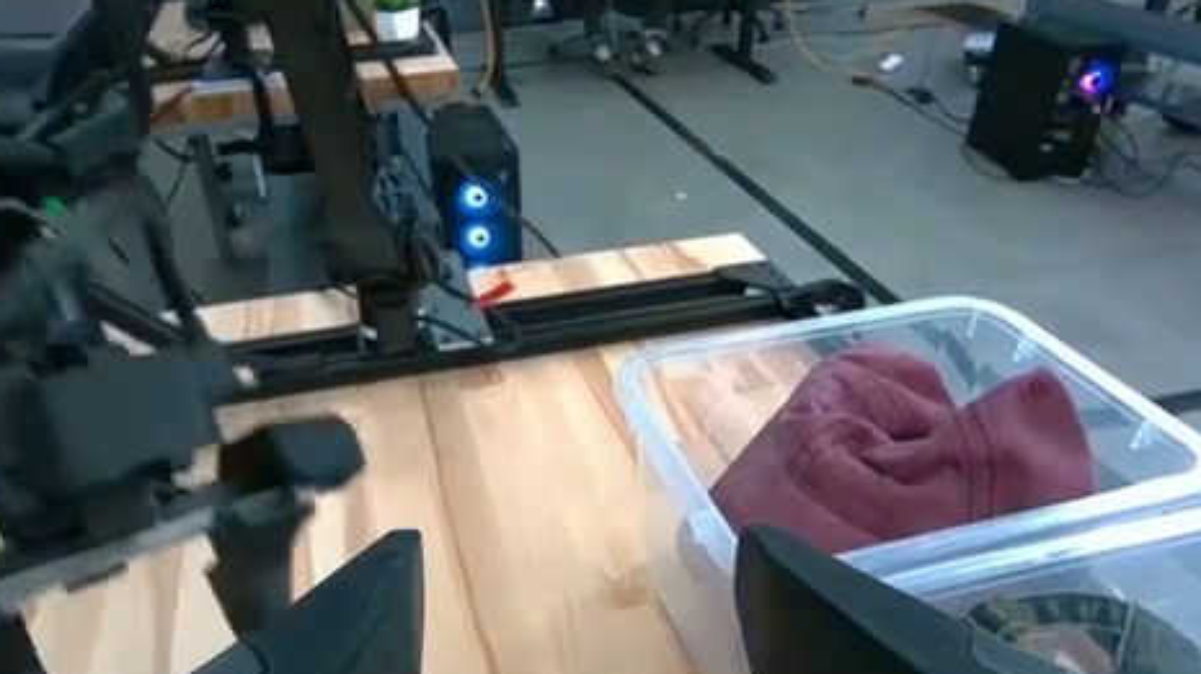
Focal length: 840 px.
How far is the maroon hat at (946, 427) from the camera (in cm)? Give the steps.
True size ~ 16.5 cm
Endpoints: (721, 478), (1071, 399)
Size in the image = sqrt((1071 - 721)**2 + (478 - 399)**2) = 359 px
Distance from the camera = focal length * true size / size in the image = 840 * 16.5 / 359 = 38.6 cm
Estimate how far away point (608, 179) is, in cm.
335.3
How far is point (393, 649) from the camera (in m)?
0.087
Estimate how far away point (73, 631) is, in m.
0.526
